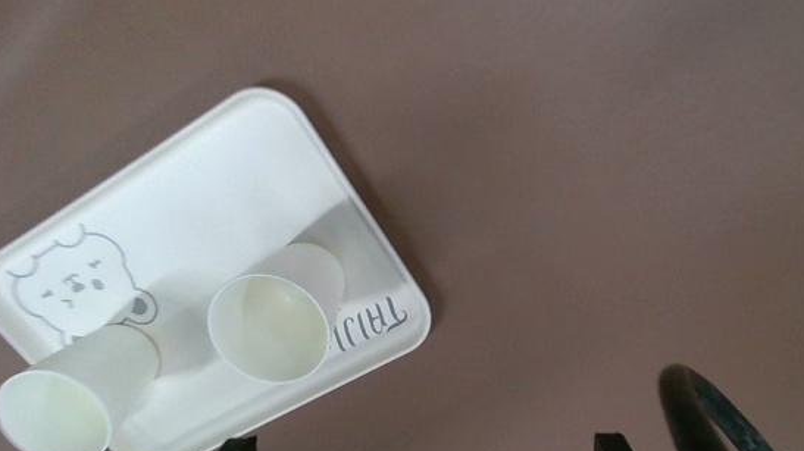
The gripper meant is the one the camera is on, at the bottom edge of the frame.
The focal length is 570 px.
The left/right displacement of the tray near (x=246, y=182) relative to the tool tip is 14.0 centimetres left.
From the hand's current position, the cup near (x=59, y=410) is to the left.
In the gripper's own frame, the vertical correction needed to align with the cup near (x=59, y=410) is 8.8 centimetres down.
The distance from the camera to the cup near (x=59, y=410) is 39.3 centimetres.
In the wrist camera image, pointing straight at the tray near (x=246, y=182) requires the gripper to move up.
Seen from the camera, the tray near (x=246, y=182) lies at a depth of 40.1 centimetres.
